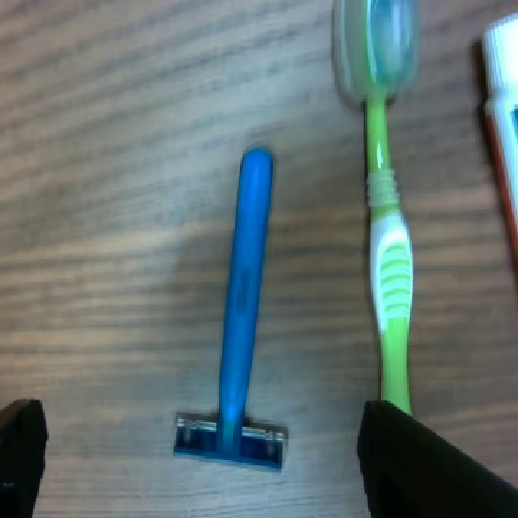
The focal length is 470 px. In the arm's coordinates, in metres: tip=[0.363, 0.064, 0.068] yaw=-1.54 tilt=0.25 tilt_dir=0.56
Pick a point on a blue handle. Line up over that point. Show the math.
Blue handle: pixel (248, 249)
Spot straight below the gripper: (221, 315)
Error right in the picture ~ 0.009 m
Error up in the picture ~ 0.024 m
Picture right, in the arm's axes = (cos(yaw), sin(yaw)) = (cos(-1.54), sin(-1.54)) = (0.031, -1.000)
Picture up, in the arm's axes = (-sin(yaw), cos(yaw)) = (1.000, 0.031)
Move = error right * picture right + error up * picture up = 0.009 * (0.031, -1.000) + 0.024 * (1.000, 0.031) = (0.024, -0.008) m
Goal = tip + move = (0.363, 0.064) + (0.024, -0.008) = (0.387, 0.056) m
Length of the move = sqrt(0.024**2 + (-0.008)**2) = 0.025 m
Lined up to begin with (within 0.02 m)? 0.025 >= 0.02, so no
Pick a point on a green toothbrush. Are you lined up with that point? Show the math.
Green toothbrush: pixel (376, 28)
Spot straight below the gripper: (221, 315)
Error right in the picture ~ 0.042 m
Error up in the picture ~ 0.089 m
Picture right, in the arm's axes = (cos(yaw), sin(yaw)) = (cos(-1.54), sin(-1.54)) = (0.031, -1.000)
Picture up, in the arm's axes = (-sin(yaw), cos(yaw)) = (1.000, 0.031)
Move = error right * picture right + error up * picture up = 0.042 * (0.031, -1.000) + 0.089 * (1.000, 0.031) = (0.090, -0.039) m
Goal = tip + move = (0.363, 0.064) + (0.090, -0.039) = (0.453, 0.025) m
Length of the move = sqrt(0.090**2 + (-0.039)**2) = 0.098 m
Lined up (within 0.02 m)? 0.098 >= 0.02, so no
